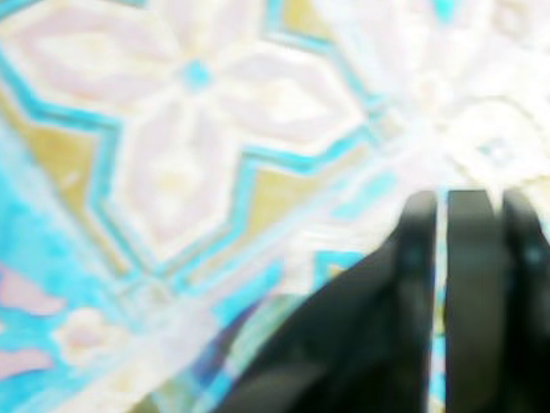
Which is nearest the camera out of the spot at pixel (518, 278) and the spot at pixel (83, 213)?
=> spot at pixel (518, 278)
Range to the spot at pixel (163, 409) (inches)? No need to be exact. Number only.
=> 7
nearer the camera? the spot at pixel (484, 354) or the spot at pixel (89, 219)
=> spot at pixel (484, 354)
Estimate how far from the lens the spot at pixel (27, 135) is. In inches, please. No need to be exact. Number only.
=> 7
How far back from the lens is the spot at pixel (132, 199) (inches)? No need to be exact. Number only.
=> 7
So how far is the spot at pixel (27, 135) from the spot at pixel (163, 409) (inches)? No need to be exact. Number only.
=> 3
What distance is there between the spot at pixel (132, 199) and the spot at pixel (484, 354) (inches)? No need to be exact. Number only.
=> 4
